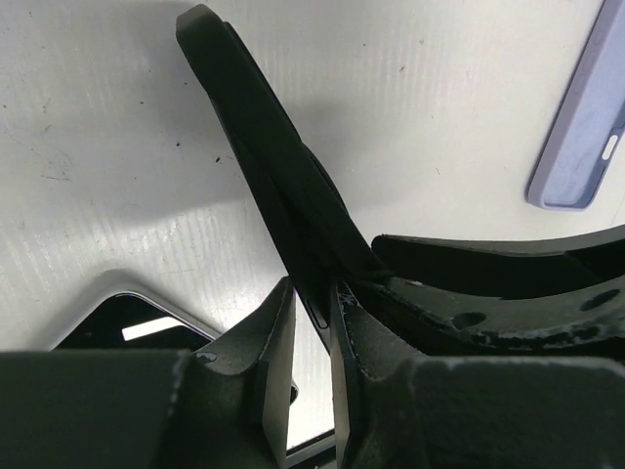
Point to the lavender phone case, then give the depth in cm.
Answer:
<585, 121>, 23.6 cm
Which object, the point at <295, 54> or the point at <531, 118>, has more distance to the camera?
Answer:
point at <531, 118>
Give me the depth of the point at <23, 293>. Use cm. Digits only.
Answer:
15.0
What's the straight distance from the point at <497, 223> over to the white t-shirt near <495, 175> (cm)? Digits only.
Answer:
White t-shirt not visible
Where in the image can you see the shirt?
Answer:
Shirt not visible
